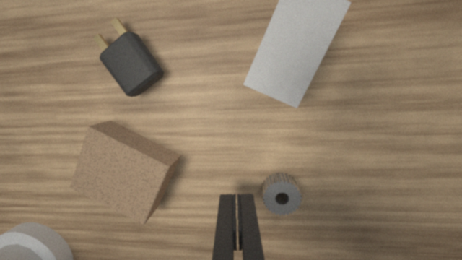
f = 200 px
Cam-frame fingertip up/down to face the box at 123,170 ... Up.
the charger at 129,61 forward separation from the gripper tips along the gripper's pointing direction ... 2.2 cm.
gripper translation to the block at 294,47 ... Right: 3.3 cm, then up: 12.0 cm, then back: 2.6 cm.
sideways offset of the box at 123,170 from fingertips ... Left: 10.0 cm.
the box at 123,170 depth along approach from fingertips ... 1.1 cm.
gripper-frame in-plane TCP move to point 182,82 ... Left: 5.1 cm, then up: 10.0 cm.
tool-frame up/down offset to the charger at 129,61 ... Up: 11.7 cm.
